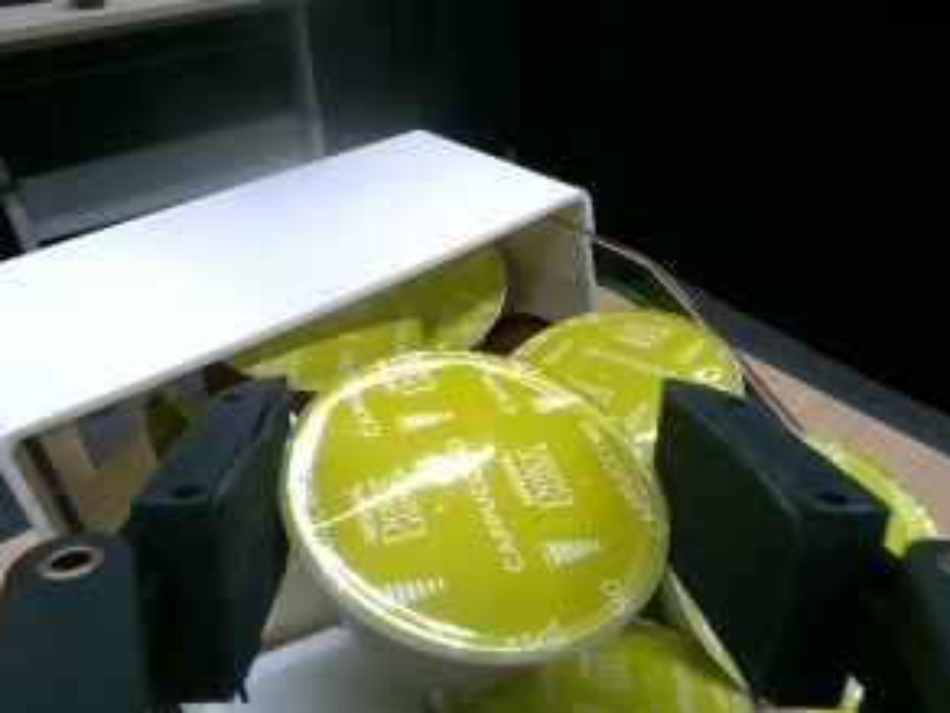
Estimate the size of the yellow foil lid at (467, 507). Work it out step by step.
True span ≈ 4.7 cm
Endpoints: (284, 507), (665, 507)
Span in pixels = 665 - 284 = 381 px
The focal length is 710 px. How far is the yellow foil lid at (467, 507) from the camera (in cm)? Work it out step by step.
Distance = focal length * true span / span in pixels = 710 * 4.7 / 381 = 8.8 cm
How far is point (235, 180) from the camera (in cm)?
178.8
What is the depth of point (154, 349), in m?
0.126
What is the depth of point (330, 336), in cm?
14.7
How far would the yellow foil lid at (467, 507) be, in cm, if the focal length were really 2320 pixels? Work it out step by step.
Distance = focal length * true span / span in pixels = 2320 * 4.7 / 381 = 28.6 cm
